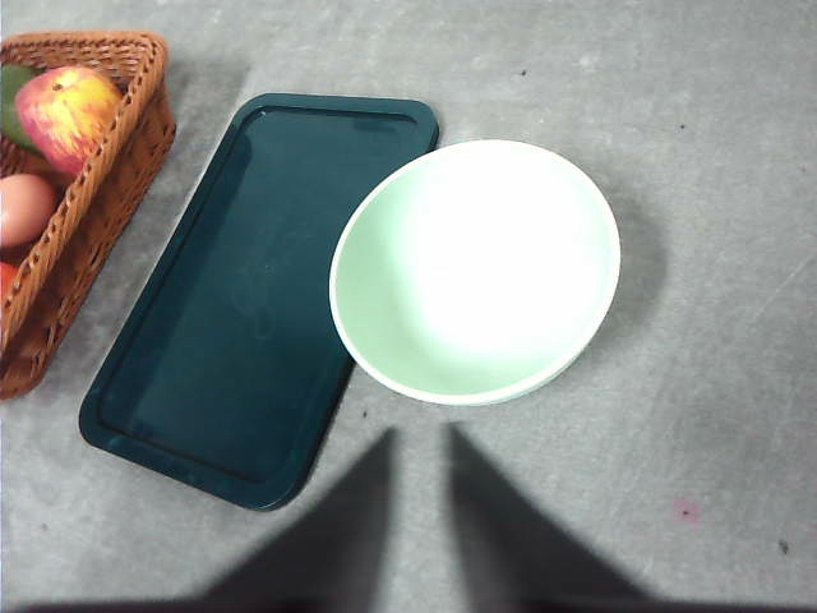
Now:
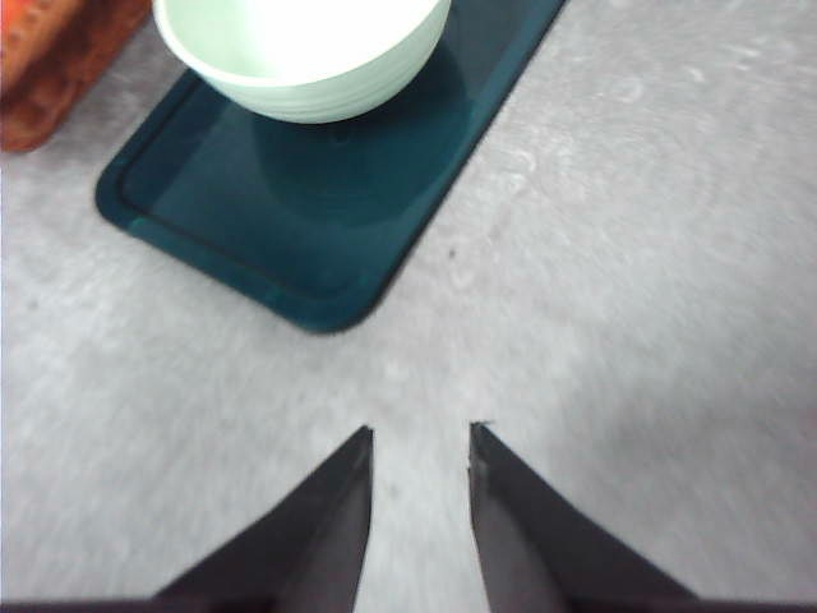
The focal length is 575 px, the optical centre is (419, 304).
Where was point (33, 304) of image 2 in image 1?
[44, 526]
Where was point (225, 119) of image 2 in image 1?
[178, 331]
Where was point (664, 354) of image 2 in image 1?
[546, 473]
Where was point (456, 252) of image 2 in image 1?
[368, 412]
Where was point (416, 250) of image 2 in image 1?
[336, 417]
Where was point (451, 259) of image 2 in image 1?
[365, 420]
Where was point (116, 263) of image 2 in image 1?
[103, 478]
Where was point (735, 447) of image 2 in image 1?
[617, 548]
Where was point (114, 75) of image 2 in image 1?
[85, 312]
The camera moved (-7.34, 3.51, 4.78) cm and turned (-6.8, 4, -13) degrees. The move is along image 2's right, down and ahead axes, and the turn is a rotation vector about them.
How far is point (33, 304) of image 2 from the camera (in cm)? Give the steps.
Match in image 1: (44, 526)
Lens distortion: small
With the camera's turn undone = (44, 526) rotated by (6.8, -4, 13) degrees = (-38, 366)
Disparity in x = -38 − 33 = -71 px
Pixels from centre = -38 − 419 = -457 px
Depth = (focal length × move right − pixels from centre × move ahead) / disparity = (575 × (-7.34) − (-457) × 4.78) / (-71) = (-4220.5 − (-2184.46)) / (-71) = -2036.04 / (-71) = 28.7 cm
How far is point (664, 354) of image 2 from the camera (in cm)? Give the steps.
Match in image 1: (546, 473)
Lens distortion: small
With the camera's turn undone = (546, 473) rotated by (6.8, -4, 13) degrees = (470, 419)
Disparity in x = 470 − 664 = -194 px
Pixels from centre = 470 − 419 = 51 px
Depth = (focal length × move right − pixels from centre × move ahead) / disparity = (575 × (-7.34) − 51 × 4.78) / (-194) = (-4220.5 − 243.78) / (-194) = -4464.28 / (-194) = 23.0 cm
